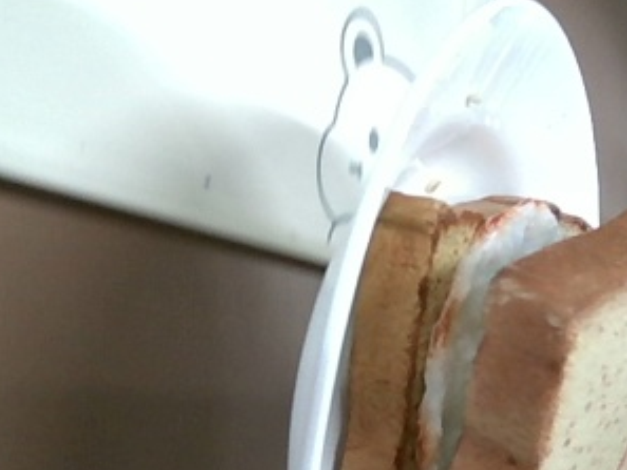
- the spot at pixel (x=338, y=159) camera depth (m): 0.333
- the spot at pixel (x=81, y=466) camera depth (m): 0.228
- the spot at pixel (x=254, y=192) camera depth (m): 0.286
- the spot at pixel (x=497, y=340) camera depth (m): 0.157
- the spot at pixel (x=30, y=5) camera depth (m): 0.210
- the spot at pixel (x=611, y=422) camera depth (m): 0.201
- camera-to-spot at pixel (x=220, y=224) distance (m): 0.272
- the spot at pixel (x=338, y=159) → the spot at pixel (x=220, y=224) length (m): 0.078
